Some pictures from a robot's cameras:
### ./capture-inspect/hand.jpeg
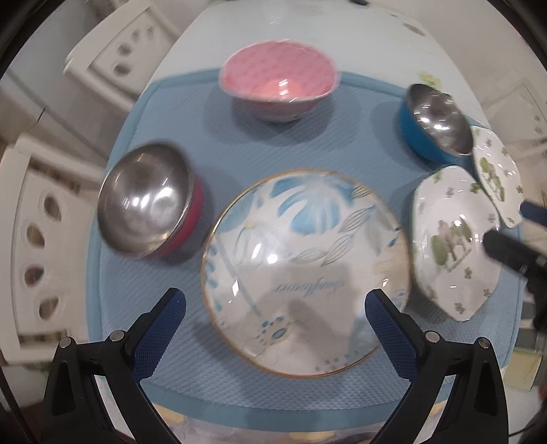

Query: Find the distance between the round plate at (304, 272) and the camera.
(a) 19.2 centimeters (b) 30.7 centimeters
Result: a
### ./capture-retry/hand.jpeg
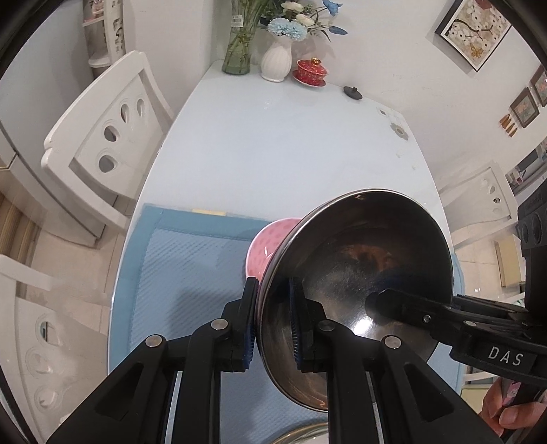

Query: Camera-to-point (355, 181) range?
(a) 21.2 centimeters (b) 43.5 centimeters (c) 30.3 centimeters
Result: b
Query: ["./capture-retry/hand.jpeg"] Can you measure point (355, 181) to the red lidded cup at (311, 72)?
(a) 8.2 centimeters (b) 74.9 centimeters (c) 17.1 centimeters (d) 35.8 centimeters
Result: d
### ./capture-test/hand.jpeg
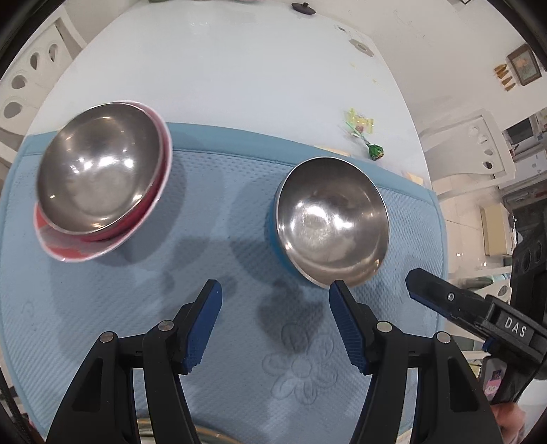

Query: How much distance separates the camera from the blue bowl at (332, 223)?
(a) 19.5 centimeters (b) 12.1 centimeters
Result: a
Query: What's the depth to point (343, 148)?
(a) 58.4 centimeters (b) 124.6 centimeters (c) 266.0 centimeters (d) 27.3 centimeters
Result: d
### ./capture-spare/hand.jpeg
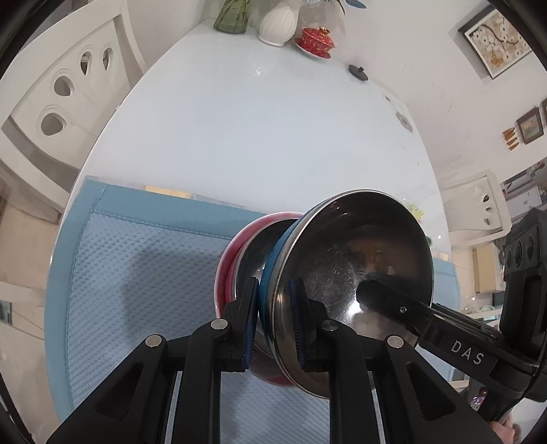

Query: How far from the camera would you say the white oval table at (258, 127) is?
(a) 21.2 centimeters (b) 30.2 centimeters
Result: b
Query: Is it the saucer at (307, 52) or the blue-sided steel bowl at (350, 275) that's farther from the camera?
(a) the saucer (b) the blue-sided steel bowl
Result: a
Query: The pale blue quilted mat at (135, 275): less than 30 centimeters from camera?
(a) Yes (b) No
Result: a
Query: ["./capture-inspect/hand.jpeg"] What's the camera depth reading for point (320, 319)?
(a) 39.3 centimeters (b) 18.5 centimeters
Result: b
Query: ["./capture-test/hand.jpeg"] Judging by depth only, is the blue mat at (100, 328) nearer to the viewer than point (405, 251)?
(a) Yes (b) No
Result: a
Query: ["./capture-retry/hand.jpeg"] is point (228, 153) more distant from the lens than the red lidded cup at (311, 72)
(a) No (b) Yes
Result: a
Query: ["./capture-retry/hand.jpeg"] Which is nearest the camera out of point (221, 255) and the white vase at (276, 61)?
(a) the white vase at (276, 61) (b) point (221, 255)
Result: b
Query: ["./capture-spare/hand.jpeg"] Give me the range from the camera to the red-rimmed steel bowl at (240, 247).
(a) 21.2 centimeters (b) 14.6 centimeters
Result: b
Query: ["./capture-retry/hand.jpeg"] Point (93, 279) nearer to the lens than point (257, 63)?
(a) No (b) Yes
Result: a
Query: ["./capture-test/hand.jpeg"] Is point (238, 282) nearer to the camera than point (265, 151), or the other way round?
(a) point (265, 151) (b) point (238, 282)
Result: b
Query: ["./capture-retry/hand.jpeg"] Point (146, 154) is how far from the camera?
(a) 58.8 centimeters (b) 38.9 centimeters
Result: b
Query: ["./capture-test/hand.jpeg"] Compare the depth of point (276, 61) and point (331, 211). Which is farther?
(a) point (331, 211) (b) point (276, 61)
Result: b
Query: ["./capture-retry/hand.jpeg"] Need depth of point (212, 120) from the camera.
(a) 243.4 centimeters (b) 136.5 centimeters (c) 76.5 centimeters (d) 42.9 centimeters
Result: d
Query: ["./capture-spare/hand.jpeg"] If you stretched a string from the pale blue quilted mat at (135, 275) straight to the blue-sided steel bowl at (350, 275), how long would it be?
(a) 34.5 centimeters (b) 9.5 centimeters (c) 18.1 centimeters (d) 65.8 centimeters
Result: c
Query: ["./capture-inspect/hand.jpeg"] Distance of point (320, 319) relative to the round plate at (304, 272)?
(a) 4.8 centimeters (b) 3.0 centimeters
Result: a
